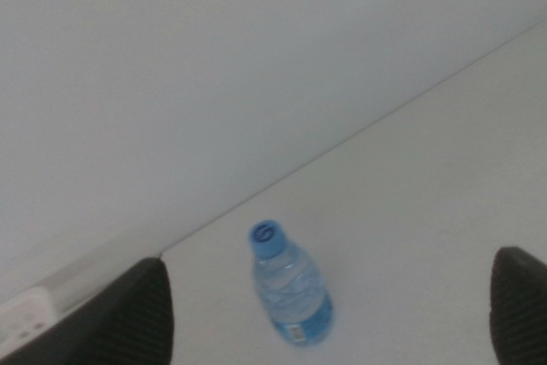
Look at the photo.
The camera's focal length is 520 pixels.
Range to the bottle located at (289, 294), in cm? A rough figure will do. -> 49
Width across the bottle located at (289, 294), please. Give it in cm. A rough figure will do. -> 6
